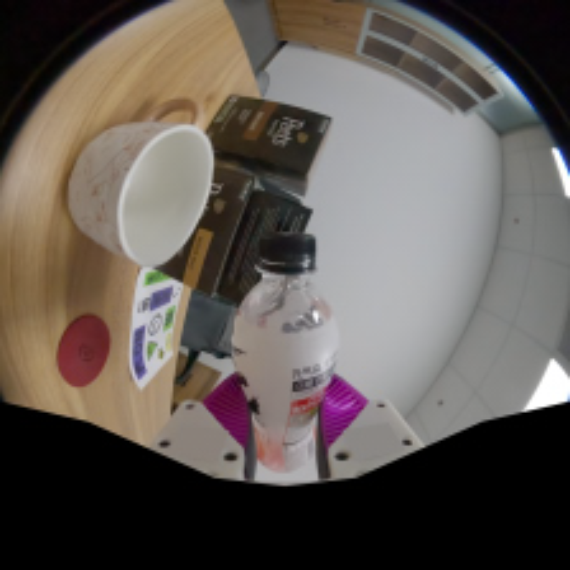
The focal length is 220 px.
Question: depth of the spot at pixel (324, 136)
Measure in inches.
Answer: Roughly 8.7 inches from the viewpoint.

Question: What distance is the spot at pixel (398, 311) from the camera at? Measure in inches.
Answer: Roughly 60.6 inches.

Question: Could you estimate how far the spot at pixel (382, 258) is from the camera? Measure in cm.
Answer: 146.9 centimeters.

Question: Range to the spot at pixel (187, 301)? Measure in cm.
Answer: About 41.3 centimeters.

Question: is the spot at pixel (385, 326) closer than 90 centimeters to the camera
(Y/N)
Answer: N

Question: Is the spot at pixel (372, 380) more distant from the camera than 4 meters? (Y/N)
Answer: N

